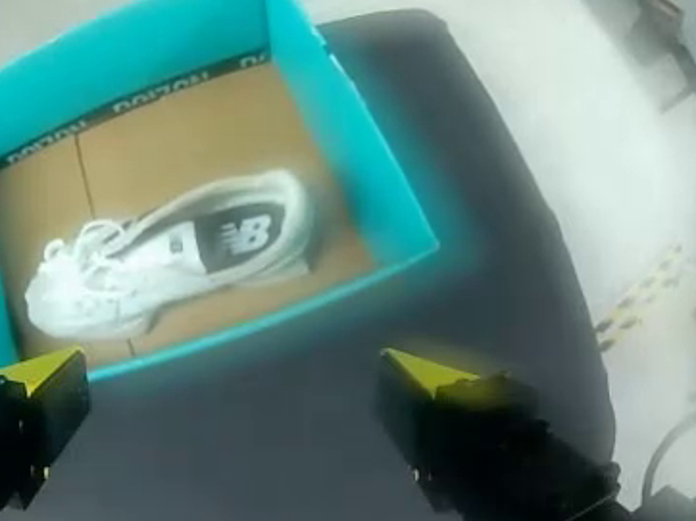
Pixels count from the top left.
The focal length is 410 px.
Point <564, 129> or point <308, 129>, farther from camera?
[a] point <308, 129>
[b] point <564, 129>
b
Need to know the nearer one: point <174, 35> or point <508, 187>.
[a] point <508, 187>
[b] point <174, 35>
b
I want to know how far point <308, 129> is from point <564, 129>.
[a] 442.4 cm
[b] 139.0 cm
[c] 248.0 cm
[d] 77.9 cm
b
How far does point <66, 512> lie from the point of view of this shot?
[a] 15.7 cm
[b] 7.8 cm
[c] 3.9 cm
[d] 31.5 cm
d
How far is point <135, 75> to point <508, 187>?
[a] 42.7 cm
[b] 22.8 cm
a
